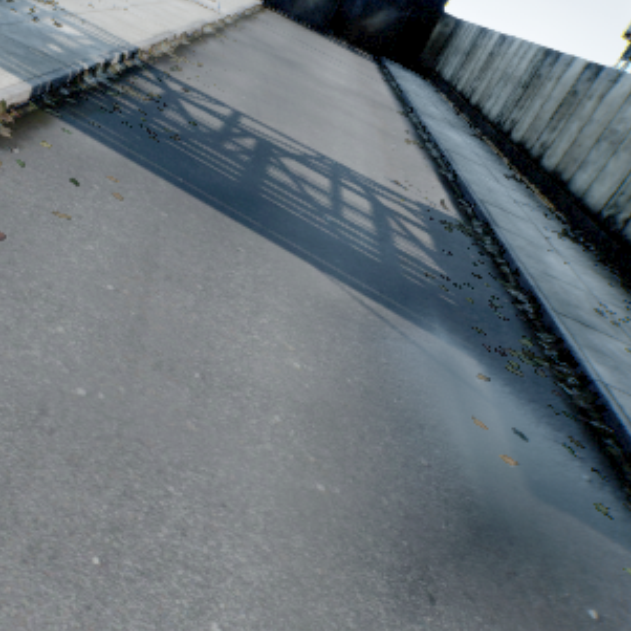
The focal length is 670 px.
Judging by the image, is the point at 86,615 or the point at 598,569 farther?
the point at 598,569

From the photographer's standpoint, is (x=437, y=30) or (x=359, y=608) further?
(x=437, y=30)

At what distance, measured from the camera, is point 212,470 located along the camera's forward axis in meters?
4.13

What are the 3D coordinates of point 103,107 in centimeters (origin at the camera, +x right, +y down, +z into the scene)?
(-308, -299, 939)

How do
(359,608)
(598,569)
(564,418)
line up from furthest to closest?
(564,418)
(598,569)
(359,608)

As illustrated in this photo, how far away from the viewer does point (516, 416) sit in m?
6.98

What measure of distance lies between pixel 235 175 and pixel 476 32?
95.7ft

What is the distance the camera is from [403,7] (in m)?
40.3

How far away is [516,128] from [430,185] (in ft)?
32.8

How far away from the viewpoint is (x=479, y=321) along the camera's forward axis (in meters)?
8.89

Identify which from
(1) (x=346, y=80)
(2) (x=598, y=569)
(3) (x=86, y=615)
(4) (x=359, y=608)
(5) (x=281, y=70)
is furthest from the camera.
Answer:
(1) (x=346, y=80)

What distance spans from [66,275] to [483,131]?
23.9 metres

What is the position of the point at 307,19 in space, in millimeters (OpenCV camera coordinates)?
(-776, -17392, 40423)

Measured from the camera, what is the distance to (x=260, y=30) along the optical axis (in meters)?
27.2

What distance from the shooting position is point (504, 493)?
5602mm

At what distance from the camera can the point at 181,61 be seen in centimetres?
1473

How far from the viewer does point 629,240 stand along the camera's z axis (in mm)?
14712

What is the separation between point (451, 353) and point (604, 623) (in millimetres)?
3284

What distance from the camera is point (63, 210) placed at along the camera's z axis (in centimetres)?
614

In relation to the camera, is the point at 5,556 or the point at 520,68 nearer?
the point at 5,556

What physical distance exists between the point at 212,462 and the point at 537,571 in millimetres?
2447

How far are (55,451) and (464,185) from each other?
1368 cm

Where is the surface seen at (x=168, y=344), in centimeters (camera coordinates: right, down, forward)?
(-116, 23, 508)
